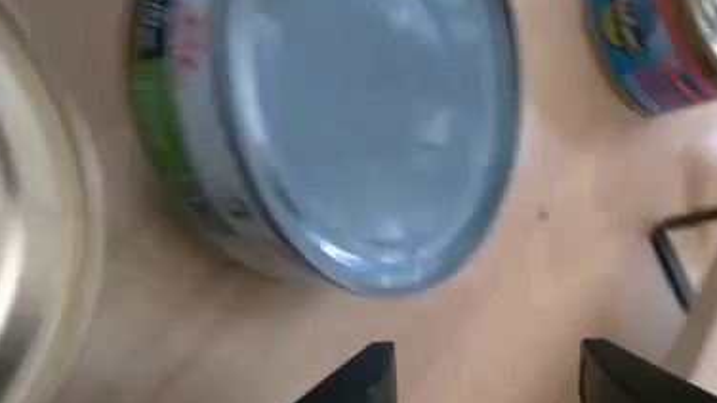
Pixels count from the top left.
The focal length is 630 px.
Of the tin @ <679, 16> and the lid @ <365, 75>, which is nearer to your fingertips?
The lid

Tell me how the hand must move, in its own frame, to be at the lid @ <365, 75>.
2.2 cm left, 4.7 cm up, 3.4 cm forward

